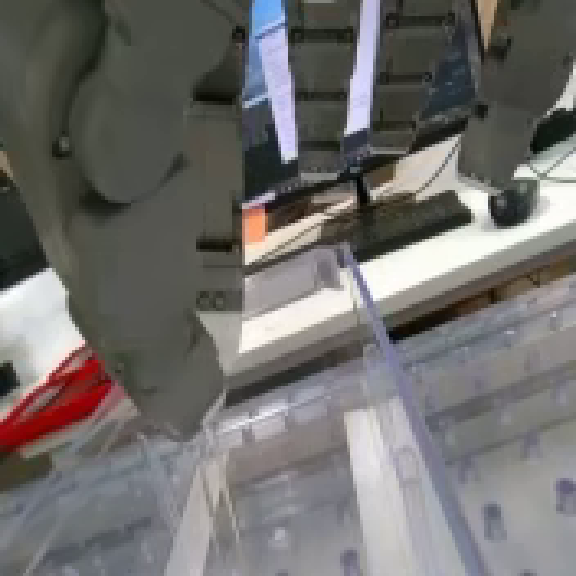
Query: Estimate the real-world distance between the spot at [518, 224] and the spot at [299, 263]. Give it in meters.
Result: ~0.459 metres
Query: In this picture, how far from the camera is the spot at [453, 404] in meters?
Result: ~0.223 metres
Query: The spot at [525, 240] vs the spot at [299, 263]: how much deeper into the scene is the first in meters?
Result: ~0.297 metres
